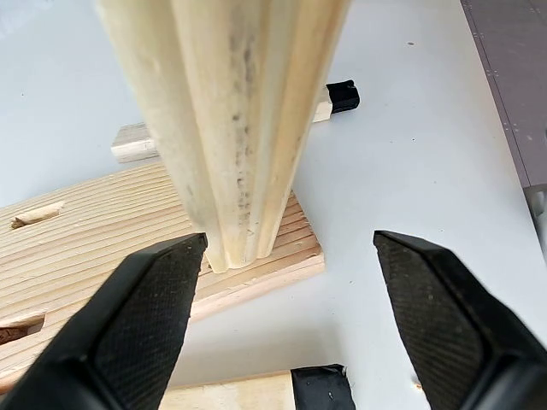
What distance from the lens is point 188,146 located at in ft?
0.249

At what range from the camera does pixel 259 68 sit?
0.061m

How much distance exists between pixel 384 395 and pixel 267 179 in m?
0.135

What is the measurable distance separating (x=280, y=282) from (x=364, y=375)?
0.235 ft

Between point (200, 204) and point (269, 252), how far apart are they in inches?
2.95

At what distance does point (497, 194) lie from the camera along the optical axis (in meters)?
0.209

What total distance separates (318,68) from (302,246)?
0.386 ft

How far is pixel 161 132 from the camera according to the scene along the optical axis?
7.2 centimetres

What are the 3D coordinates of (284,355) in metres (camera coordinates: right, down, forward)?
(0.002, 0.082, 0.158)

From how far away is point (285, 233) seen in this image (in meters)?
0.177

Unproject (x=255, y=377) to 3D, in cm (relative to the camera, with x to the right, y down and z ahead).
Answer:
(-1.4, 8.0, 13.4)

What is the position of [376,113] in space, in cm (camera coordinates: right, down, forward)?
(9.9, -11.4, 27.2)

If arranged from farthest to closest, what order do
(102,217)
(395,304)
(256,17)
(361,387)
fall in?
(102,217), (361,387), (395,304), (256,17)

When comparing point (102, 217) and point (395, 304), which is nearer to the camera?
point (395, 304)

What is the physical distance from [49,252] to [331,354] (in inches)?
7.81

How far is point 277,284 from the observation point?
17.4 cm

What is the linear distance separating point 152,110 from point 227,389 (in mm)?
131

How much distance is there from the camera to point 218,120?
0.226 ft

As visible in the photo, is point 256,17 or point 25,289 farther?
point 25,289

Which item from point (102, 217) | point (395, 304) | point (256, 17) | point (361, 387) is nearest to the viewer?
point (256, 17)

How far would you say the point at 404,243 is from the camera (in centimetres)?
7.9

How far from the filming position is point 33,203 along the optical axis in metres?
0.202
